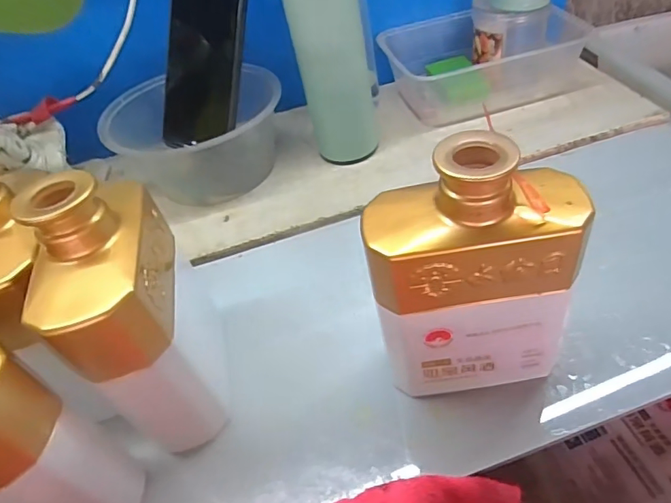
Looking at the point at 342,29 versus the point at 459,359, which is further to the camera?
the point at 342,29

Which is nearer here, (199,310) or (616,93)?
(199,310)

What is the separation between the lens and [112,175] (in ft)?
1.82

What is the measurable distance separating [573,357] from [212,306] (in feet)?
0.88

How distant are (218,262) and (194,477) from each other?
182 millimetres

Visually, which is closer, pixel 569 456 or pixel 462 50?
pixel 569 456

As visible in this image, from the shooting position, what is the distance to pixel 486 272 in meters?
0.23

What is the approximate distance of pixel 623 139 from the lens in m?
0.45

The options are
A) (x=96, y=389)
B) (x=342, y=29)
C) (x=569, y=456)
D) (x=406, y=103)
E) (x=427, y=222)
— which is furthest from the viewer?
(x=406, y=103)

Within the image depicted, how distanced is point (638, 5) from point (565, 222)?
0.63 m

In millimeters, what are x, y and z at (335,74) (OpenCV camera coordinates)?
(1, -164, 447)

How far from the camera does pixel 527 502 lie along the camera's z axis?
0.36m

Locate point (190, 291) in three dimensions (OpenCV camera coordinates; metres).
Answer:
(-0.114, 0.032, 0.401)

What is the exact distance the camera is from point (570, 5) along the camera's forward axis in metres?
0.61

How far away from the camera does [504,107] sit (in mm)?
523

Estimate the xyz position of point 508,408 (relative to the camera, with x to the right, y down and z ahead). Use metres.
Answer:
(0.113, 0.102, 0.302)

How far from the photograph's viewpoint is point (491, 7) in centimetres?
50.7

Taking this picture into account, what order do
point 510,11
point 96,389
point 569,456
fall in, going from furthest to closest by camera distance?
point 510,11 > point 569,456 > point 96,389

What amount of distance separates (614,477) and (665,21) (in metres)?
0.61

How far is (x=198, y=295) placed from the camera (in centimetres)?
39.8

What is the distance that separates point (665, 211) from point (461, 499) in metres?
0.31

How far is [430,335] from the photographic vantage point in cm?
26.5

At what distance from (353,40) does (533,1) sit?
8.29 inches
